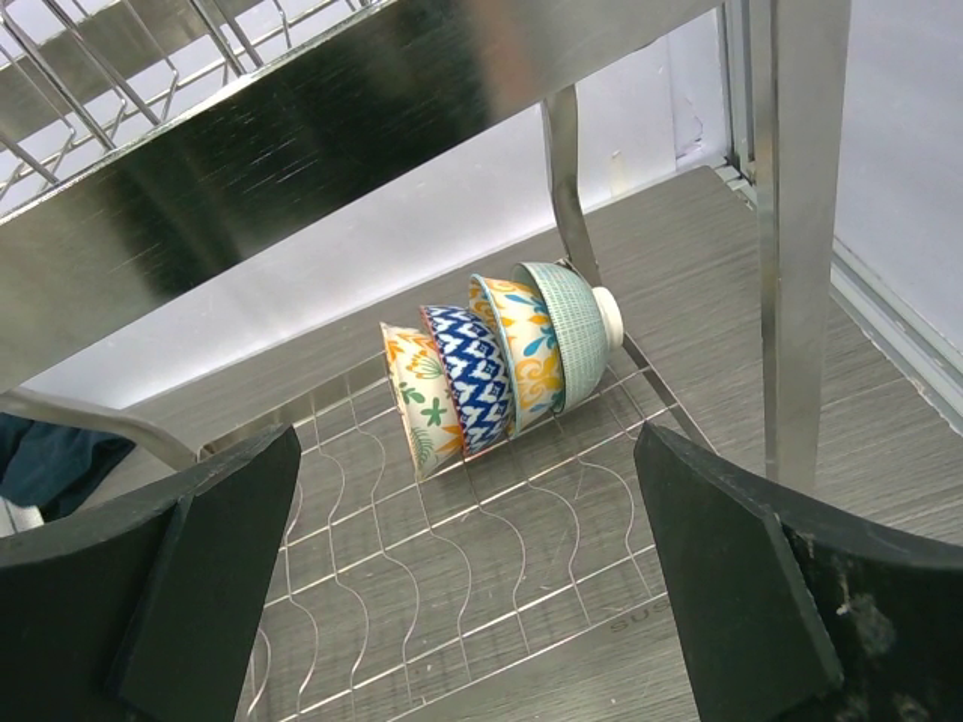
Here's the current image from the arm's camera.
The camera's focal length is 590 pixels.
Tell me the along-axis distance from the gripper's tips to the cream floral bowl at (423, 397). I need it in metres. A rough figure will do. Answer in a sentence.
Looking down the gripper's axis, the fingertips are behind the cream floral bowl at (423, 397) by 0.15 metres.

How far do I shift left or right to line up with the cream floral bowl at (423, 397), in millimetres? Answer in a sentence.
Centering the tool tip on the cream floral bowl at (423, 397) calls for a sideways translation of 30 millimetres to the left.

